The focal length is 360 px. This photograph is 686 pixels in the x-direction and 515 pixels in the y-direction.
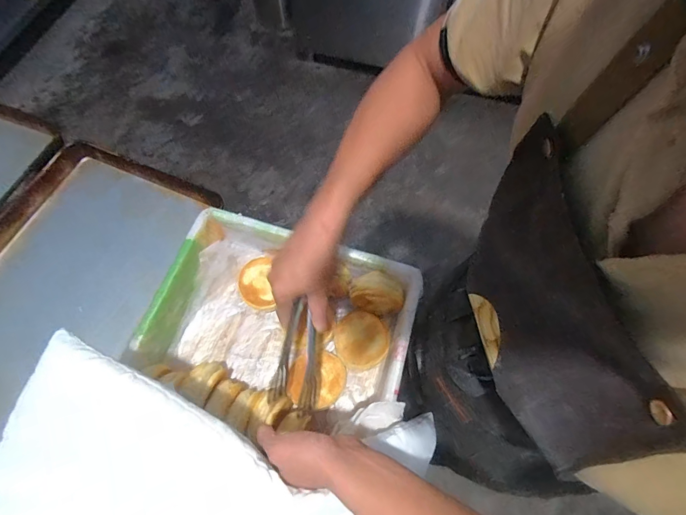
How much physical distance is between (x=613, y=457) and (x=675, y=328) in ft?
0.32

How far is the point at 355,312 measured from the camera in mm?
656

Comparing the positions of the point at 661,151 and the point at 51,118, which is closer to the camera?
the point at 661,151

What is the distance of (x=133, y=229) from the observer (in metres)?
0.80

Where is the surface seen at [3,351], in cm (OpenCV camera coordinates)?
(-65.9, 18.1, 69.7)

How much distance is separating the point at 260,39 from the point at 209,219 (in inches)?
76.48

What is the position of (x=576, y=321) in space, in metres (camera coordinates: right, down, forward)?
(0.167, 0.045, 0.257)

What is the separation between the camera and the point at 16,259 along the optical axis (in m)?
0.74

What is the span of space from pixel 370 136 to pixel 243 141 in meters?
1.62

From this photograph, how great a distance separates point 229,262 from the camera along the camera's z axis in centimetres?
70.0

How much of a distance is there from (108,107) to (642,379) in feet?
8.93

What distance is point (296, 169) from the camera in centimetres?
180.1

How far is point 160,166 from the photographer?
1.79 meters

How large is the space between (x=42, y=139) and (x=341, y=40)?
136.6cm

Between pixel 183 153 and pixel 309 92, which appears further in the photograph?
pixel 309 92

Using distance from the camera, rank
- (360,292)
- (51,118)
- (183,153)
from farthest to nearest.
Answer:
(51,118) > (183,153) > (360,292)

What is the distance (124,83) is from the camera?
214.9 centimetres

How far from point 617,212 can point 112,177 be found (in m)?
0.93

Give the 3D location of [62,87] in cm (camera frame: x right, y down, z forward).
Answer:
(-162.9, -98.5, 208.9)

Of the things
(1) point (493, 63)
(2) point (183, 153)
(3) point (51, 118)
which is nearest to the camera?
(1) point (493, 63)

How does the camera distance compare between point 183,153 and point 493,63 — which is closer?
point 493,63

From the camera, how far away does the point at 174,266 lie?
0.61 metres

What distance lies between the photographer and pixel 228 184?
177.1 cm
